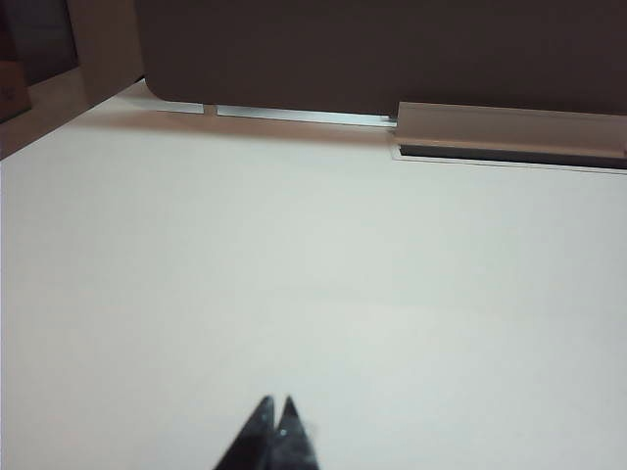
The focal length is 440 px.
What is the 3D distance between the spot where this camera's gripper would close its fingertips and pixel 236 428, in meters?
0.18

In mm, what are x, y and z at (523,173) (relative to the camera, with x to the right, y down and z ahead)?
(278, -86, 616)

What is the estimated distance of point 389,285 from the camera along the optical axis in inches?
15.00

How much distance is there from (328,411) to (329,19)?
59.5 centimetres

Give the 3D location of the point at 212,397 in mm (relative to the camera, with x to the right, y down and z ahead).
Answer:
(-68, 99, 275)

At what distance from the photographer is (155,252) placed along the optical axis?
40.9 cm

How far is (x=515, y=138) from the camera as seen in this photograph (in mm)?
718

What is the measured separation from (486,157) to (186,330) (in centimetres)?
51.7

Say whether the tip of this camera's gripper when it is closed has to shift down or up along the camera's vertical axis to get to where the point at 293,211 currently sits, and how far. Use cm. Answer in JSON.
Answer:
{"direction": "up", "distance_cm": 6.6}

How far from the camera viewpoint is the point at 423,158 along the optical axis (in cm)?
65.1

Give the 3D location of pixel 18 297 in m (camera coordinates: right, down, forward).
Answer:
(-0.235, 0.047, 0.346)

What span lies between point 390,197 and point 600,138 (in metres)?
0.42

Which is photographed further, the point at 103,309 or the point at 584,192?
the point at 584,192

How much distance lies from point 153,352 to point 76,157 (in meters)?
0.40

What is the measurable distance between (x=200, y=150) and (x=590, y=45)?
600 mm

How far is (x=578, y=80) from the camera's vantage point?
69.9 centimetres

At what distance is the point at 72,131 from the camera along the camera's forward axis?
0.67m

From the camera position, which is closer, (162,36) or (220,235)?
(220,235)

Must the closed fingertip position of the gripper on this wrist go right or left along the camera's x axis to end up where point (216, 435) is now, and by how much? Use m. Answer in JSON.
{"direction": "left", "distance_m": 0.051}

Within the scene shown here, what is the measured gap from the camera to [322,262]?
0.41m

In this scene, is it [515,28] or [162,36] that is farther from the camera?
[162,36]

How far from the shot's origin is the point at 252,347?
0.31 m

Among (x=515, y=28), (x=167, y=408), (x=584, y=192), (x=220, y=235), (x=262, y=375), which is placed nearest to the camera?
(x=167, y=408)

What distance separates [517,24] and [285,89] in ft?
1.20

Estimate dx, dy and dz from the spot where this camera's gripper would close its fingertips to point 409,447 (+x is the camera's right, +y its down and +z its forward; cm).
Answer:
(5.9, 8.2, 15.7)

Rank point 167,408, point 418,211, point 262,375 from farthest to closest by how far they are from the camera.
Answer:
point 418,211
point 262,375
point 167,408

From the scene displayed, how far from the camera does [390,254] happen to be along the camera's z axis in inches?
16.71
